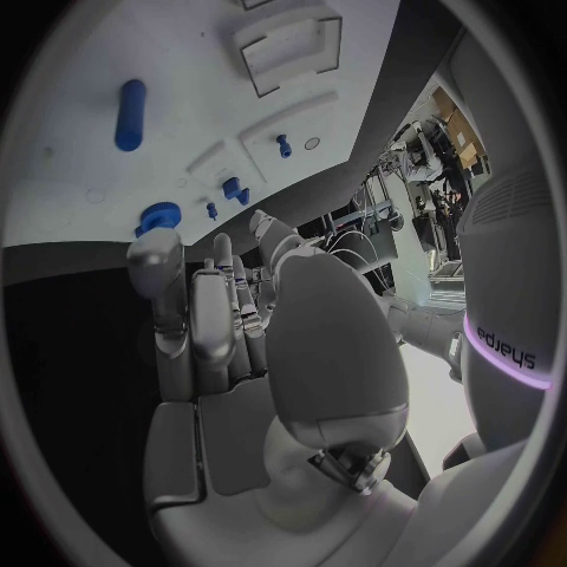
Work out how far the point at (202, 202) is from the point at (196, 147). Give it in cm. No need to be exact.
About 11 cm.
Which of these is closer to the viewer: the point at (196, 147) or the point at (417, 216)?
The point at (196, 147).
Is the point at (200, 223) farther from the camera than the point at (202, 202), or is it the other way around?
The point at (200, 223).
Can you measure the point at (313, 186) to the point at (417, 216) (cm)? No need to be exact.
About 311 cm.
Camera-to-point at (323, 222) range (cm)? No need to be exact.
About 142 cm.
